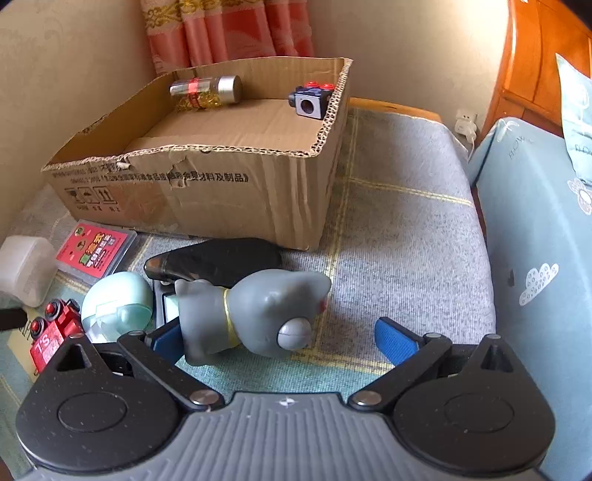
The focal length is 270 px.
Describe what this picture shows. A black robot gripper reaches toward a grey toy on a cloth-covered table with several other small items and a cardboard box, beside a bed with blue bedding.
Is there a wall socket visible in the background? Yes, there is.
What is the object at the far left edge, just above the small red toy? It is a translucent white plastic container.
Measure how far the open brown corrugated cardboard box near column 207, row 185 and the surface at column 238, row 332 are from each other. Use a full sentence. The Euclidean distance from the open brown corrugated cardboard box near column 207, row 185 to the surface at column 238, row 332 measures 8.4 centimetres.
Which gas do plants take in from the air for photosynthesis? Carbon dioxide
